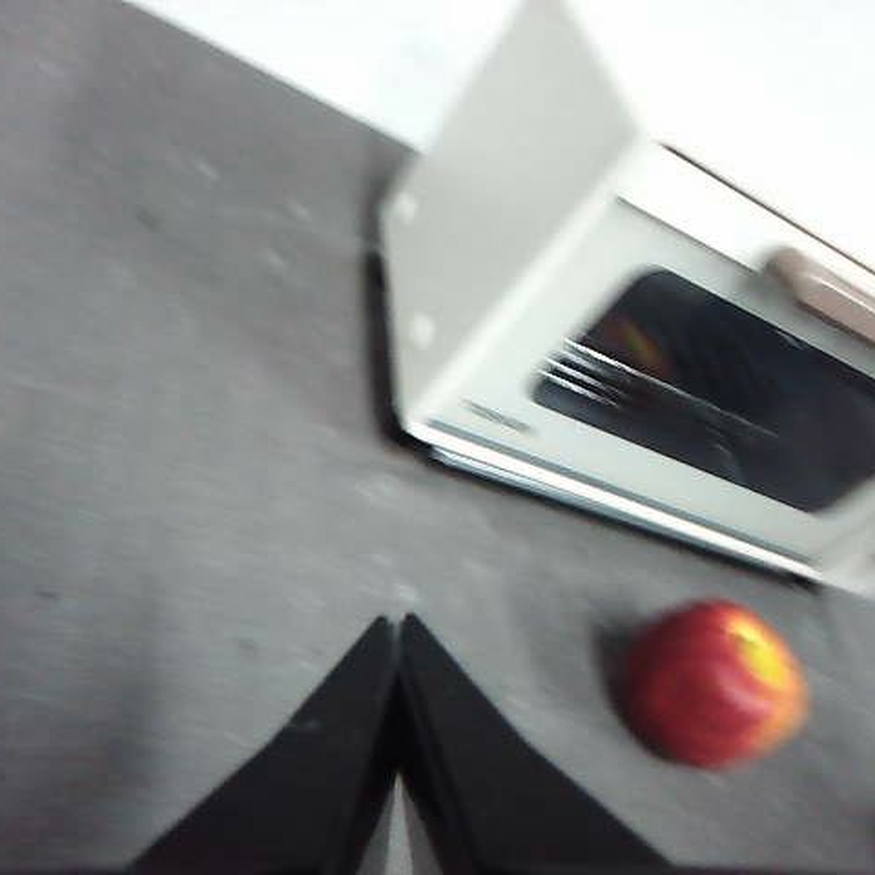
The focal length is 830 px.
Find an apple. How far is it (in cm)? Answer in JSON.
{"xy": [715, 693], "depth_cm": 36.2}
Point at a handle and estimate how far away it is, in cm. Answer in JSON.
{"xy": [828, 296], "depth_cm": 32.7}
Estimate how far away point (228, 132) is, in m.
0.575
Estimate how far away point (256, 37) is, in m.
0.662
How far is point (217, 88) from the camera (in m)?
0.610
